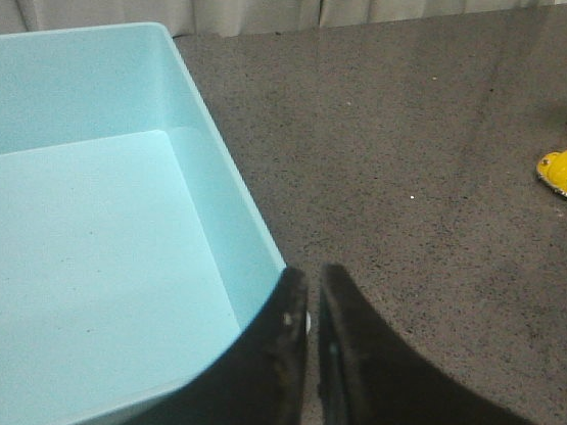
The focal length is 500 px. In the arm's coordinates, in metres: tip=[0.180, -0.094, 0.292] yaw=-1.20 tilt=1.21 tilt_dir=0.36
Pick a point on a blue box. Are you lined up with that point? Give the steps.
Blue box: at (133, 257)
Spot straight below the gripper: below the picture
Gap right in the picture ≈ -0.115 m
Gap up in the picture ≈ 0.168 m
Picture right, in the arm's axes = (cos(yaw), sin(yaw)) = (cos(-1.20), sin(-1.20)) = (0.362, -0.932)
Picture up, in the arm's axes = (-sin(yaw), cos(yaw)) = (0.932, 0.362)
Move = gap right × picture right + gap up × picture up = -0.115 × (0.362, -0.932) + 0.168 × (0.932, 0.362) = (0.115, 0.168) m
Target = tip + move = (0.180, -0.094) + (0.115, 0.168) = (0.295, 0.074) m
Distance to move = √(0.115² + 0.168²) = 0.204 m
Lined up (within 0.02 m)? 0.204 ≥ 0.02, so no
